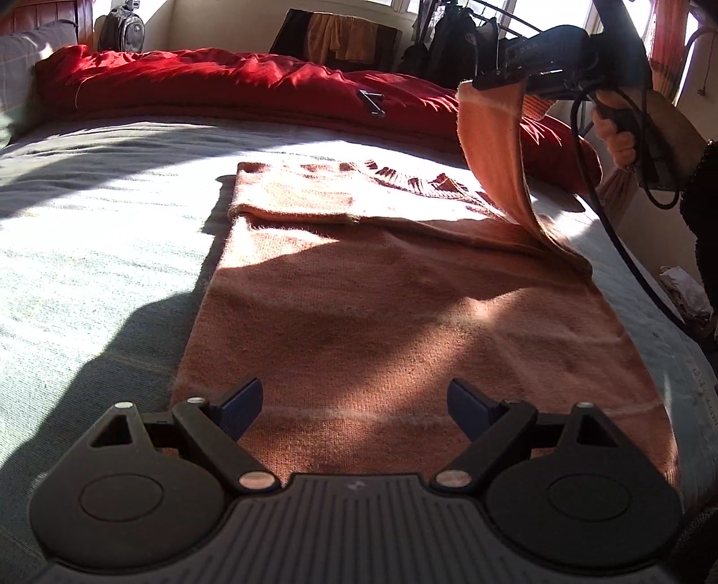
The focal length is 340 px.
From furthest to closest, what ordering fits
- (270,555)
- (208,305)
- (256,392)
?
1. (208,305)
2. (256,392)
3. (270,555)

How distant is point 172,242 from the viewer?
0.908 ft

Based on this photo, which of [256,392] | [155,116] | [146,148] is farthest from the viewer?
[155,116]

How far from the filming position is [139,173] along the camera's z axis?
0.373 m

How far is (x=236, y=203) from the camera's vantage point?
0.312 meters

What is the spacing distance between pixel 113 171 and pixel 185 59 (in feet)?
2.183

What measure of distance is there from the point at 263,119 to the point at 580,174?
36.05 inches

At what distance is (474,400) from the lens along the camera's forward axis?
0.369 feet

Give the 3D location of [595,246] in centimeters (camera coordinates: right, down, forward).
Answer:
(50.6, -12.0, 57.0)

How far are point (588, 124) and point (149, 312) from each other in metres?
2.792

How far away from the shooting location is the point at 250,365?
202mm

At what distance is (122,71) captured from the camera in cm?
56.0

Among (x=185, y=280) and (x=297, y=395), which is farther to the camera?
(x=185, y=280)

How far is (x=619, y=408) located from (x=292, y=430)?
0.296 meters

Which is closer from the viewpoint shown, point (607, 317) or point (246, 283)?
point (246, 283)

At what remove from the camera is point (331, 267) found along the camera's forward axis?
28.9cm

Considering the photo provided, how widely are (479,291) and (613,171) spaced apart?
213.5cm

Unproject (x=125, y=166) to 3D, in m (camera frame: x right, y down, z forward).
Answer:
(-0.343, -0.205, 0.384)

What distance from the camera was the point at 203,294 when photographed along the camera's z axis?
24.1 cm

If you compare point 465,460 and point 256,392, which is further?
point 256,392

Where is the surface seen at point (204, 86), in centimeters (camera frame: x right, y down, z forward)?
(-35.2, -50.4, 60.2)

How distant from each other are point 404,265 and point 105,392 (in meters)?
0.262

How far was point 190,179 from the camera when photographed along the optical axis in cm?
38.2
